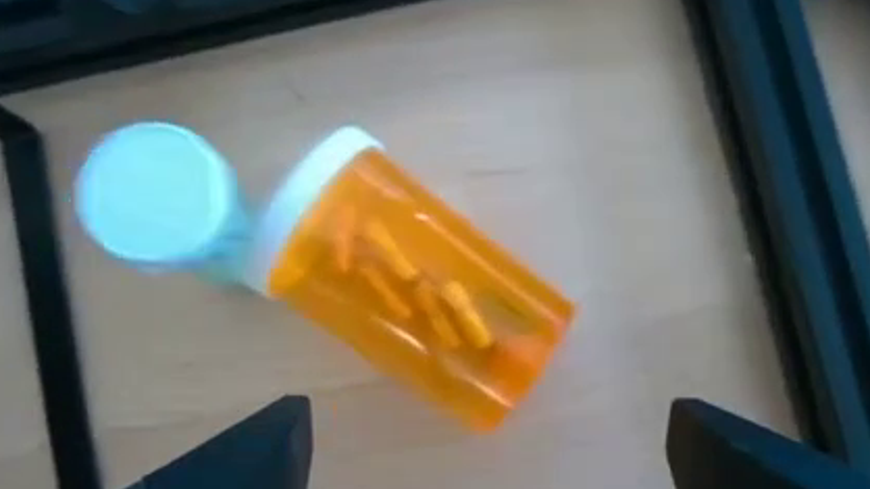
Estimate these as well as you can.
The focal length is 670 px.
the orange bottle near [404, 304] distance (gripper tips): 63 mm
